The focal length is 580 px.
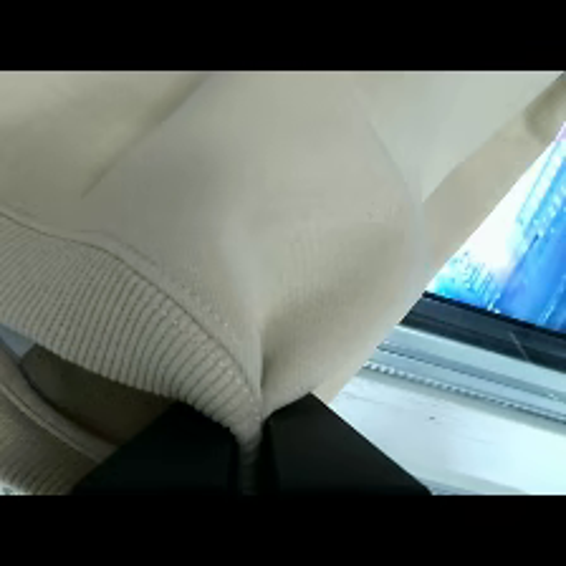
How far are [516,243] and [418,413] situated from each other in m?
0.14

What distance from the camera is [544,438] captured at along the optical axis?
1.436 feet

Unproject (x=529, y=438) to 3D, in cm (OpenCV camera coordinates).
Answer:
(21.4, 9.6, 43.8)

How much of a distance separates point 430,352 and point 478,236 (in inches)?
3.59

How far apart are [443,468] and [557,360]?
0.390 ft

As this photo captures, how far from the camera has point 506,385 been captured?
0.42m

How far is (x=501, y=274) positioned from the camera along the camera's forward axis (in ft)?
1.24

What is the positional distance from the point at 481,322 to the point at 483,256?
0.05m

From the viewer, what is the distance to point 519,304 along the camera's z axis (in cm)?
38.8

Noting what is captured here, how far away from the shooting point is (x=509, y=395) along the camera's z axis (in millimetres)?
424

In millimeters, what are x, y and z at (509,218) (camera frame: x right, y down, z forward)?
(162, -57, 357)

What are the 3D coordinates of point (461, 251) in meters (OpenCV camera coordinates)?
(0.138, -0.038, 0.370)

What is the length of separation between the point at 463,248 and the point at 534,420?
0.513ft

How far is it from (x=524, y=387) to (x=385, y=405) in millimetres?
99

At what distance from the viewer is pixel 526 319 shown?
0.39m

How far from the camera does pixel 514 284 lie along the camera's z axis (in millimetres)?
381

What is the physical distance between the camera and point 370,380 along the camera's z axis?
1.393 ft

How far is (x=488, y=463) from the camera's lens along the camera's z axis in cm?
45.1
